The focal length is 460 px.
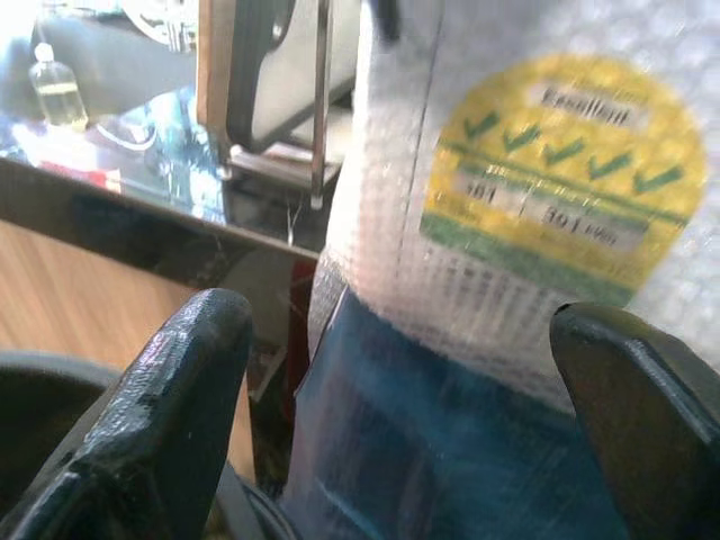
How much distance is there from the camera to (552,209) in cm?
16.4

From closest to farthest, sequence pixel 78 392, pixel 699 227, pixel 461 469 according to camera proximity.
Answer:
pixel 699 227, pixel 78 392, pixel 461 469

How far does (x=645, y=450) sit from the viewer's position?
70 mm

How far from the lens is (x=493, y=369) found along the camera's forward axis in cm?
23.6

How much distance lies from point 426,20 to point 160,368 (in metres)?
0.134

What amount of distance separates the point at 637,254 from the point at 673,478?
11.5 cm

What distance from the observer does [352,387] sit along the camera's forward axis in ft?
1.076

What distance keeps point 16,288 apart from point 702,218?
81.0 centimetres

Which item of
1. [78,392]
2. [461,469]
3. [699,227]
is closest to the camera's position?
[699,227]

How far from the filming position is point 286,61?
34.2 cm

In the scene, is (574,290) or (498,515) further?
(498,515)

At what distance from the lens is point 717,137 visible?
0.130m

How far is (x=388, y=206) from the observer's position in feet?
0.657

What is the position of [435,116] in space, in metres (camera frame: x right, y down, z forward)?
(0.026, -0.057, 0.164)

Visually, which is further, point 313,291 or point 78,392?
point 313,291

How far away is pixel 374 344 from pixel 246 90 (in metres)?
0.207

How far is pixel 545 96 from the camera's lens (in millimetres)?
143

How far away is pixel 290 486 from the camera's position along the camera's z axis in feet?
1.667

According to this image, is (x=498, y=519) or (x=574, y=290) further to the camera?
(x=498, y=519)

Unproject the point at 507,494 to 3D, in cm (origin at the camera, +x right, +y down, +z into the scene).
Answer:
(9.3, 14.4, 29.1)

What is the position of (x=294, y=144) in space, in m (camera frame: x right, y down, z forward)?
(-0.065, -0.119, 0.417)

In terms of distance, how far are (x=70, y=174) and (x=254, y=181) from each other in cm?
19.1

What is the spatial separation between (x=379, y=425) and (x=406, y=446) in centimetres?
2.4
